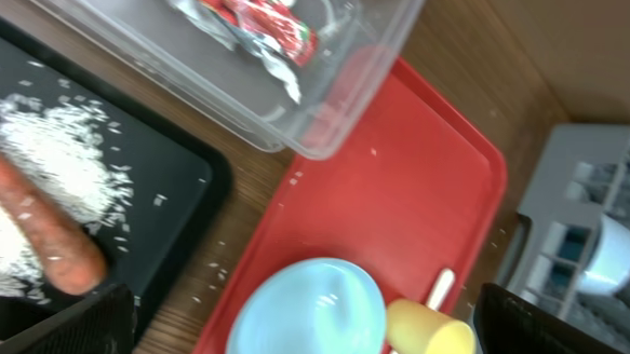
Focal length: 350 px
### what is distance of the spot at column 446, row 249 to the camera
About 18.5in

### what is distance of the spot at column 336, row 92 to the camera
About 12.2in

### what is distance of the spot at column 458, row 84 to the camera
About 17.7in

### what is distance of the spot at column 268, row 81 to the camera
About 13.0in

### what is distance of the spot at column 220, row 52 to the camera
About 12.1in

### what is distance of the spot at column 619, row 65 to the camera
About 17.7in

